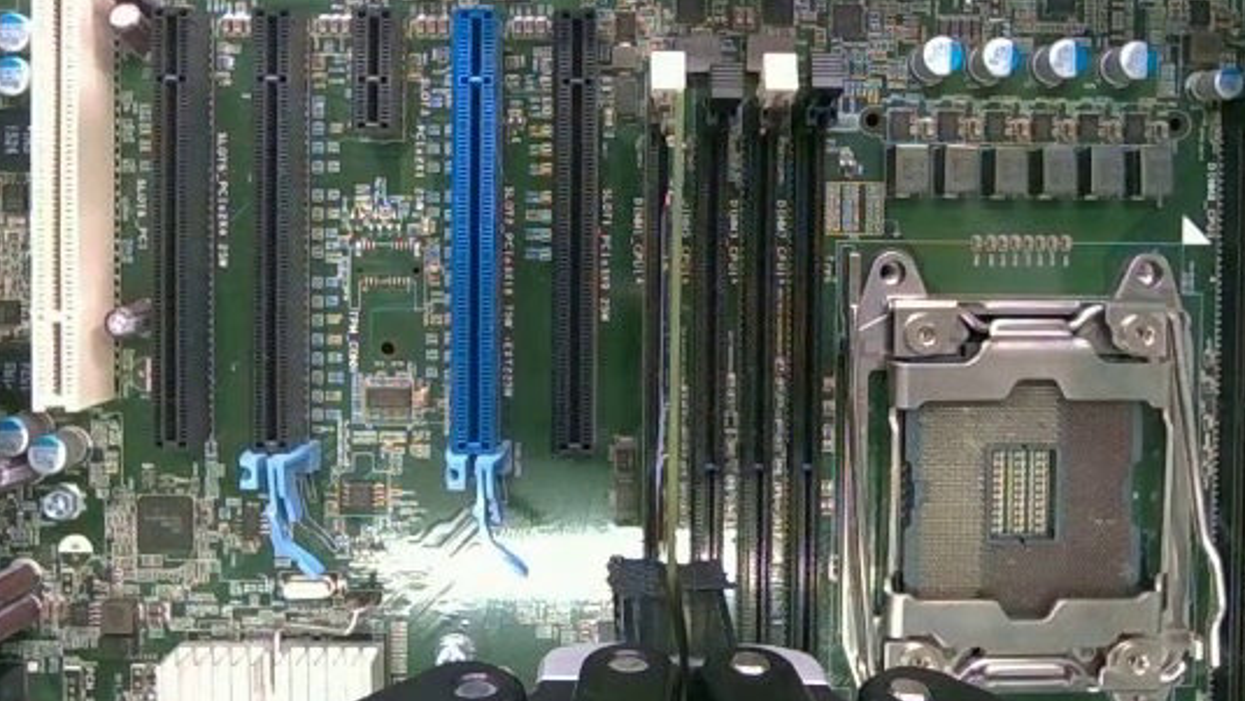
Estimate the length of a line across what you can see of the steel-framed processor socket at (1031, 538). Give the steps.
Actual size ≈ 8.3 cm
Edges: (1029, 688), (1036, 297)
Apparent size = √((1036 - 1029)² + (688 - 297)²) = 391 px
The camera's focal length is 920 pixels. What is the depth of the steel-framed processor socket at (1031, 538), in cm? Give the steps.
Depth = focal length × actual size / apparent size = 920 × 8.3 / 391 = 19.5 cm
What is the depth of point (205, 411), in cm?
19.1
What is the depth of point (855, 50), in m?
0.195
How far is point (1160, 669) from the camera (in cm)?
19.4
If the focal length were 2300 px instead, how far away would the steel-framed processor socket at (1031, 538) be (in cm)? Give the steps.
Depth = focal length × actual size / apparent size = 2300 × 8.3 / 391 = 48.8 cm
